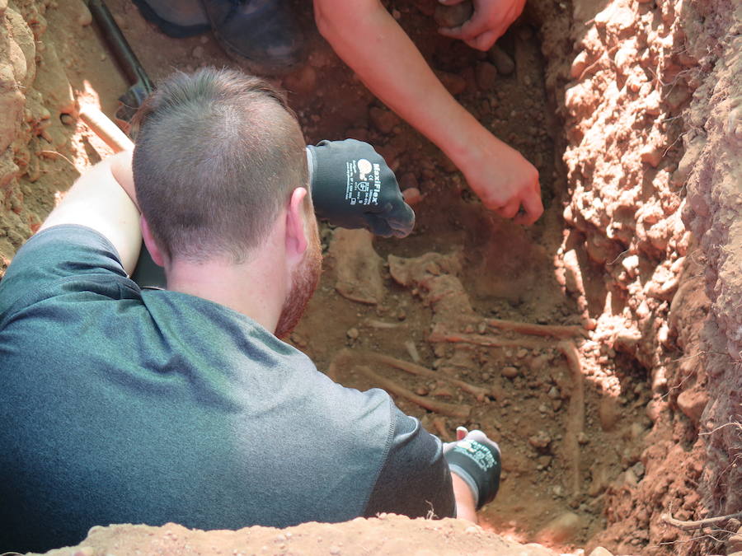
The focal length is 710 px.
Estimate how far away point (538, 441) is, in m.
2.34
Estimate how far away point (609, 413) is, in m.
2.23
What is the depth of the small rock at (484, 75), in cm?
286.3
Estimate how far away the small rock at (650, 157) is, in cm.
207.8
